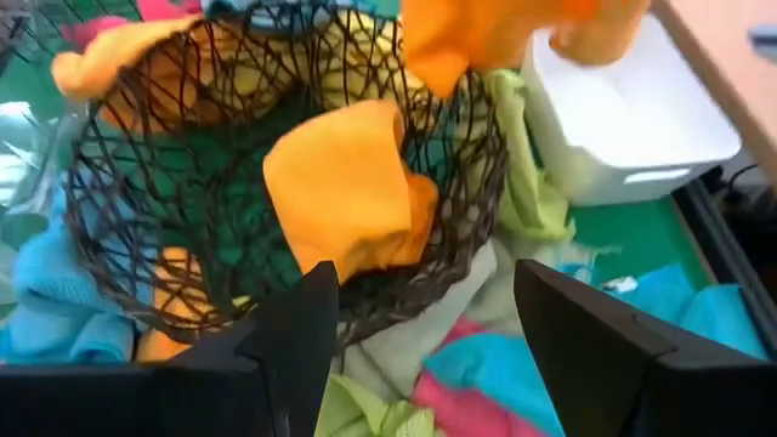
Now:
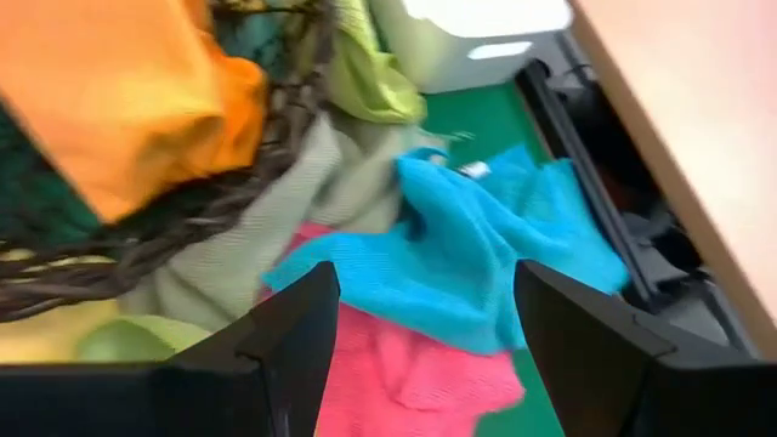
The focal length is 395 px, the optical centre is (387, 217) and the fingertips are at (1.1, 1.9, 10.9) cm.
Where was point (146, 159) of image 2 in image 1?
[352, 254]
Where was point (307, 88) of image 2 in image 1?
[475, 207]
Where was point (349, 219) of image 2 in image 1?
[497, 320]
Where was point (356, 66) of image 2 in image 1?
[517, 192]
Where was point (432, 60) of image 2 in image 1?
[586, 180]
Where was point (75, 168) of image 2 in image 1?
[300, 252]
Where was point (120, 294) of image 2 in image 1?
[332, 356]
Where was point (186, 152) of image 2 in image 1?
[376, 249]
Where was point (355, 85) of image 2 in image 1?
[513, 204]
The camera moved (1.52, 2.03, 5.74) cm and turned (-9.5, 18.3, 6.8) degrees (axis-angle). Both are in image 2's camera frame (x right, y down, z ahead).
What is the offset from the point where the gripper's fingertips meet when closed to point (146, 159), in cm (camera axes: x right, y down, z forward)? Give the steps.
Match in image 1: (352, 254)
Lens distortion: small
Without the rotation = (352, 254) rotated by (9.5, -18.3, -6.8) degrees = (218, 200)
Disparity in x = 218 − 146 = 72 px
Pixels from centre = 218 − 387 = -169 px
Depth = (focal length × move right − pixels from centre × move ahead) / disparity = (395 × 1.52 − (-169) × 5.74) / 72 = (600.4 − (-970.06)) / 72 = 1570.46 / 72 = 21.8 cm
Right of the camera ≈ -13.5 cm
Down from the camera ≈ -3.2 cm
Offset = (right, down, depth) − fingertips = (-13.5, -3.2, 21.8) − (1.1, 1.9, 10.9) = (-14.6, -5.1, 10.9) cm
Would closing now pinch that exact spot? no
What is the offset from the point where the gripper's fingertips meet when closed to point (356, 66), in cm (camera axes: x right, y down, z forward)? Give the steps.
Match in image 1: (517, 192)
Lens distortion: small
Without the rotation = (517, 192) rotated by (9.5, -18.3, -6.8) degrees = (380, 120)
Disparity in y = 120 − 66 = 54 px
Pixels from centre = 120 − 217 = -97 px
Depth = (focal length × move down − pixels from centre × move ahead) / disparity = (395 × 2.03 − (-97) × 5.74) / 54 = (801.85 − (-556.78)) / 54 = 1358.63 / 54 = 25.2 cm
Right of the camera = (x − centre x) × depth / focal length = (356 − 387) × 25.2 / 395 = -2.0 cm
Down from the camera = (y − centre y) × depth / focal length = (66 − 217) × 25.2 / 395 = -9.6 cm
Offset = (right, down, depth) − fingertips = (-2.0, -9.6, 25.2) − (1.1, 1.9, 10.9) = (-3.1, -11.5, 14.3) cm
Would closing now pinch that exact spot? no
